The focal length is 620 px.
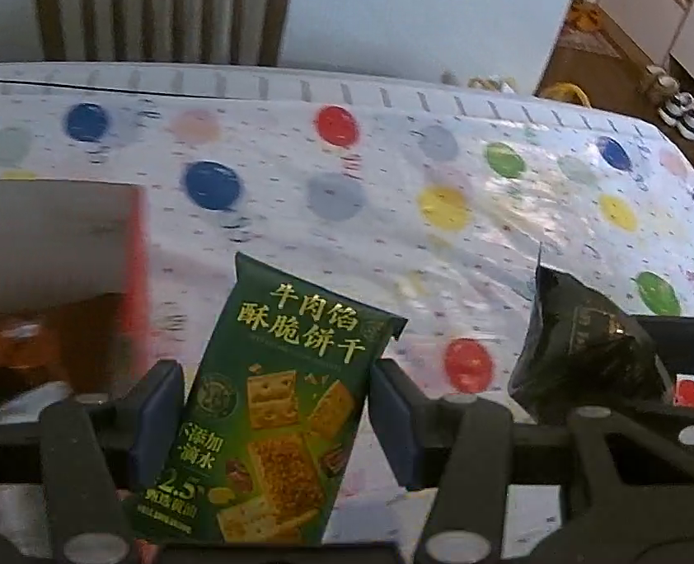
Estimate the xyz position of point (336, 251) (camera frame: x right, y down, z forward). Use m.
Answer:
(-0.007, -0.021, 0.424)

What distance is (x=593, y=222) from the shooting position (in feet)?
1.659

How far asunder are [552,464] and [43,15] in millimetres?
962

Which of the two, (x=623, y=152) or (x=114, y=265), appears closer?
(x=114, y=265)

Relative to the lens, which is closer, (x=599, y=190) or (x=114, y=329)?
(x=114, y=329)

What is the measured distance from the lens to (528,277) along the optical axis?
0.447 meters

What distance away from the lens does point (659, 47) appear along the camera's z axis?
2.374 meters

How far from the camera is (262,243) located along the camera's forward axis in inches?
16.34

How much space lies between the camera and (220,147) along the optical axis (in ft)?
1.535

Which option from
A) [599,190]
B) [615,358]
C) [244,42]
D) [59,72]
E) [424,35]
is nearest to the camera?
[615,358]

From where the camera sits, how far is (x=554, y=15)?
1.246m

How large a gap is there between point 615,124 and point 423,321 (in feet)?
1.279

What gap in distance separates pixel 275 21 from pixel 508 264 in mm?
758

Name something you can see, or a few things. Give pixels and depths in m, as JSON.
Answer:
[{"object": "open red box", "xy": [137, 262], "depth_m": 0.254}, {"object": "desk", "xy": [376, 163], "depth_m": 0.493}, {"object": "green cracker packet", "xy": [285, 402], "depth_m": 0.151}]

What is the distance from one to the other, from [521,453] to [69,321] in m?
0.261

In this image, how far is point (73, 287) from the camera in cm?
32.1

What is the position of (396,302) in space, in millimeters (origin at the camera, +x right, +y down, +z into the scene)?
(32, 13, 406)

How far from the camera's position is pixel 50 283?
12.36 inches
